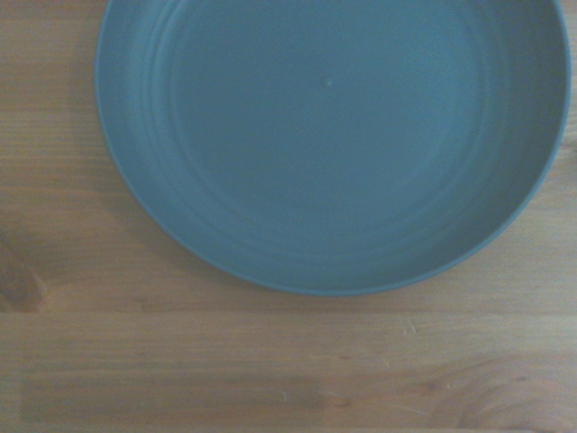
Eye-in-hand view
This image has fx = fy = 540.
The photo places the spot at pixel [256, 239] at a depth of 9.4 inches.
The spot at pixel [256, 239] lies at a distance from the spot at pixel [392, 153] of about 2.9 inches.
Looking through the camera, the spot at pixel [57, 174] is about 10.0 inches away.
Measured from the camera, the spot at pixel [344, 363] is 9.3 inches away.
